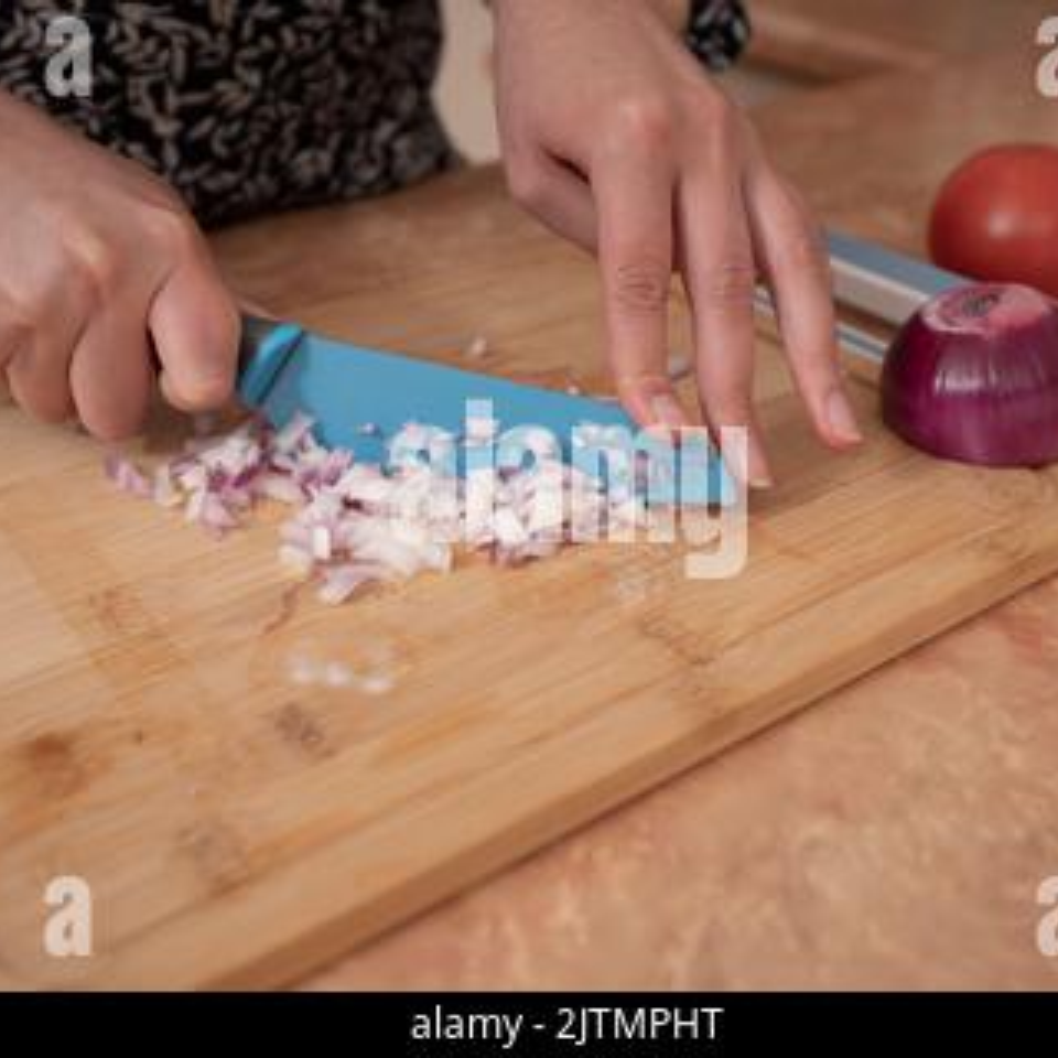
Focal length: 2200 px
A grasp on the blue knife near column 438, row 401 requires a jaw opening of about 0.034 m.
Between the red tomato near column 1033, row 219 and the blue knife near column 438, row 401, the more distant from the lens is the red tomato.
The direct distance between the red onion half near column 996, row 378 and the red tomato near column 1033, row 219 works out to 0.151 m.
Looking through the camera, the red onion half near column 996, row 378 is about 0.680 m away.
